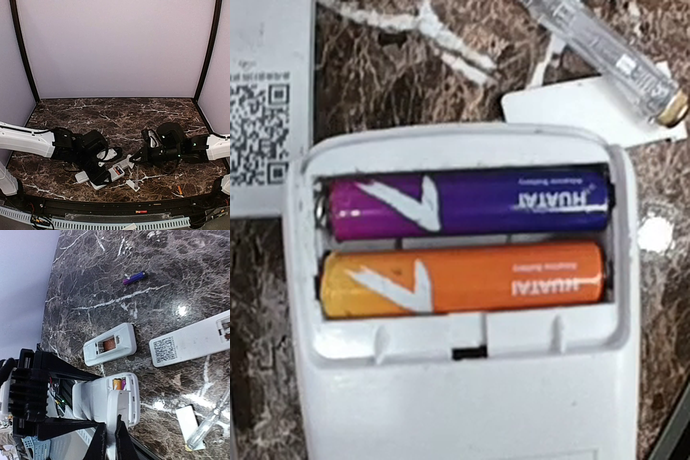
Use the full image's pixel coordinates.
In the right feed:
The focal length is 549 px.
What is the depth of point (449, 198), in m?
0.08
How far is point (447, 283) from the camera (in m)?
0.08
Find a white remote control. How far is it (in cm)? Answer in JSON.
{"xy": [468, 447], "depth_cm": 7.6}
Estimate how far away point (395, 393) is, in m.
0.07
